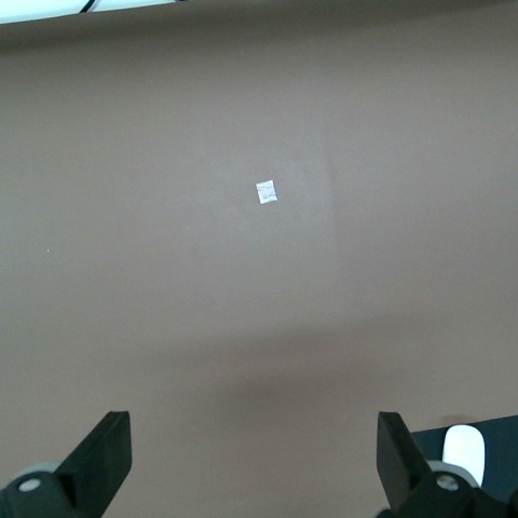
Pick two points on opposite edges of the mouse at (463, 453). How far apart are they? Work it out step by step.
Real size ≈ 6.1 cm
Endpoints: (442, 451), (484, 456)
Apparent size = √((484 - 442)² + (456 - 451)²) = 42 px
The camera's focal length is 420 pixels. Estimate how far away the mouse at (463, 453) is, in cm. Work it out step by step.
Depth = focal length × real size / apparent size = 420 × 6.1 / 42 = 61.0 cm
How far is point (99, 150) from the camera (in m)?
0.596
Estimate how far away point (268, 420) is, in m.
0.613
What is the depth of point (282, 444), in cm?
61.5
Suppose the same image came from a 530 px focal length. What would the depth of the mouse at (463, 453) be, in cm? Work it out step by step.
Depth = focal length × real size / apparent size = 530 × 6.1 / 42 = 77.0 cm
